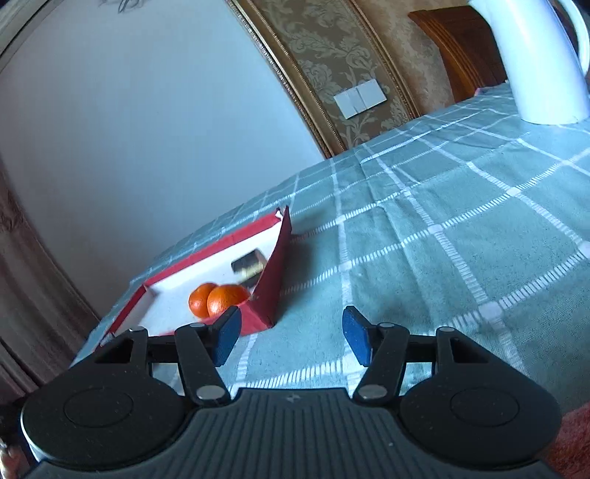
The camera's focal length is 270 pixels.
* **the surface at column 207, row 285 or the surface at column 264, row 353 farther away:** surface at column 207, row 285
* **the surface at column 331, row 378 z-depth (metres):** 0.152
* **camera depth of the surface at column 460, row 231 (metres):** 0.197
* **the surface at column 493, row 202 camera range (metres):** 0.198
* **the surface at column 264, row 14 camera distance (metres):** 0.674
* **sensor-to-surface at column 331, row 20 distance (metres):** 0.706
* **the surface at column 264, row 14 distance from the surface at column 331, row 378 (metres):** 1.003
